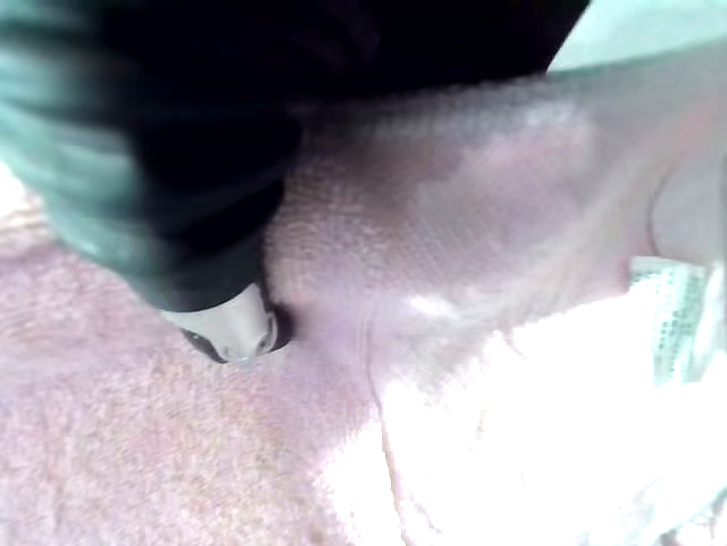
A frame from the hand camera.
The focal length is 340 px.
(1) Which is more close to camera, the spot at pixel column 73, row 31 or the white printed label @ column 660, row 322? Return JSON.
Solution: {"answer": "spot at pixel column 73, row 31"}
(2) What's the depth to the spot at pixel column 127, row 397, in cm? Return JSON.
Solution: {"answer_cm": 10.0}
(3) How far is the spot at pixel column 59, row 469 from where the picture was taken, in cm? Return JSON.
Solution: {"answer_cm": 10.3}
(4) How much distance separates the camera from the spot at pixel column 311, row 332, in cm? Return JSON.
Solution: {"answer_cm": 9.4}
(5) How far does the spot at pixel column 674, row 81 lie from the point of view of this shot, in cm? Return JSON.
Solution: {"answer_cm": 8.9}
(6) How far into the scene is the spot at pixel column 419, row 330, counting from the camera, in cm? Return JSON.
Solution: {"answer_cm": 9.7}
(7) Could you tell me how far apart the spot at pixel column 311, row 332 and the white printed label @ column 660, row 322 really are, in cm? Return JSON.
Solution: {"answer_cm": 10.9}
